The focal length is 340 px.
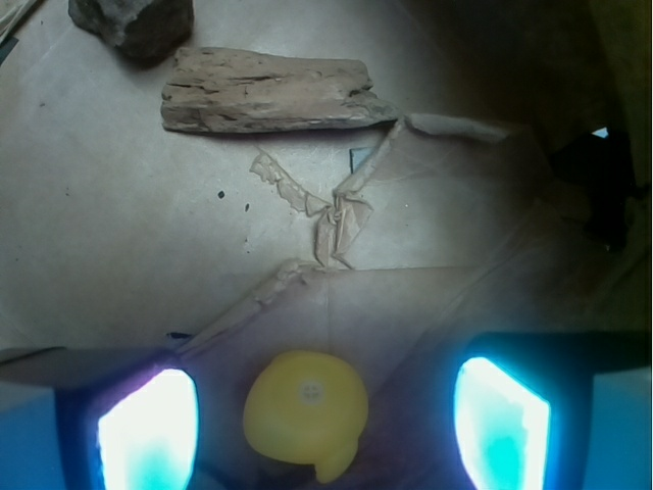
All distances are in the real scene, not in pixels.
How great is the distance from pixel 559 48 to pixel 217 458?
6.68 inches

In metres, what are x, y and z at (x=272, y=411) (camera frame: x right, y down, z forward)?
(-0.009, 0.041, 0.084)

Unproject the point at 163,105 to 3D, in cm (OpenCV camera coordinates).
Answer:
(-3.9, -3.9, 8.8)

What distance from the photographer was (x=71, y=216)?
0.094m

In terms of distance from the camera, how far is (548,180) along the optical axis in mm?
106

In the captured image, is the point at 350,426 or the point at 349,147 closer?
the point at 350,426

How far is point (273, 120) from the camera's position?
8.8 centimetres

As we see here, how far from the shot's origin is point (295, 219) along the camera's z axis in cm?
10.5

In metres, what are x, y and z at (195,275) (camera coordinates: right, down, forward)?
(-0.035, 0.008, 0.101)

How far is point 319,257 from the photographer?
0.105m

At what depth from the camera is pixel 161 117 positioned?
96 millimetres

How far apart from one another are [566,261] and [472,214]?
32 mm

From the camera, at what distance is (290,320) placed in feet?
0.348

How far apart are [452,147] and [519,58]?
3.9 centimetres

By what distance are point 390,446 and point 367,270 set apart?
61 mm

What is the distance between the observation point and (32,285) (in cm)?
9.4

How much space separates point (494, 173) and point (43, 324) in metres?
0.148

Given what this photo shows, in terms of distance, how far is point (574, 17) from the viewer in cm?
8.8

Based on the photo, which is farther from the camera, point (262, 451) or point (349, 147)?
point (349, 147)

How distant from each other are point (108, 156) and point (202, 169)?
0.089 feet
